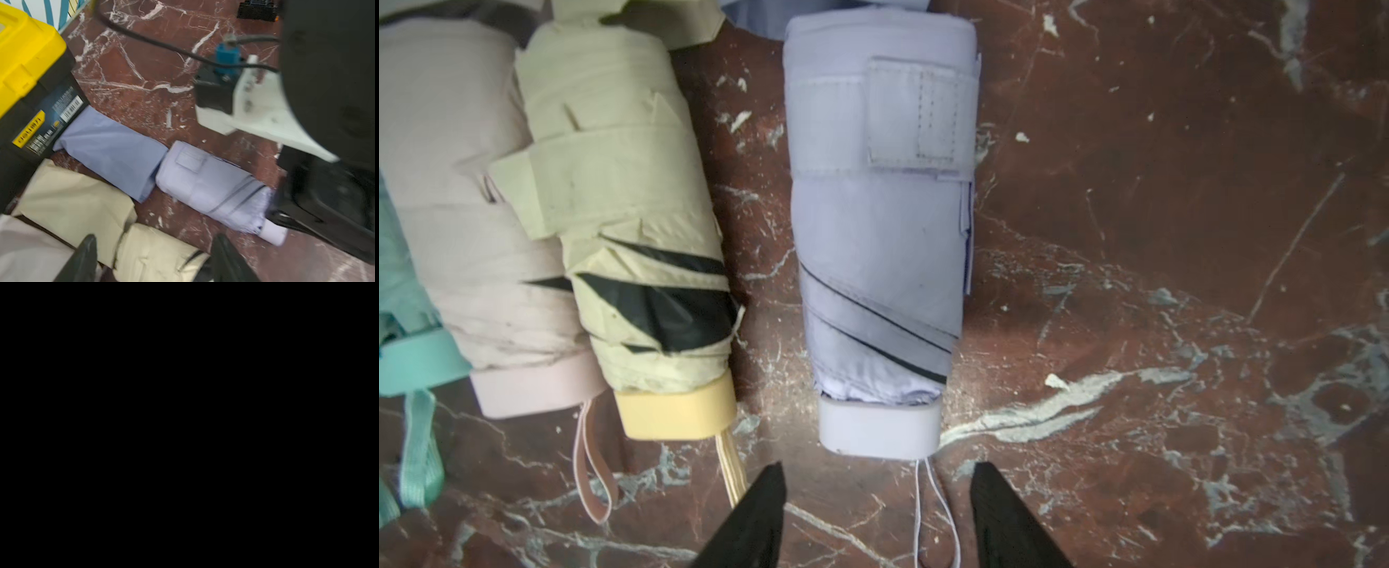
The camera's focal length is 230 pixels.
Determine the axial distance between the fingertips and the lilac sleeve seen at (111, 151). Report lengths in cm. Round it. 21 cm
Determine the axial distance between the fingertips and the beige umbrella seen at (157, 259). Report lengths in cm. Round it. 9 cm
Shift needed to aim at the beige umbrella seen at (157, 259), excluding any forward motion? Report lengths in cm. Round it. right: 0 cm, down: 15 cm
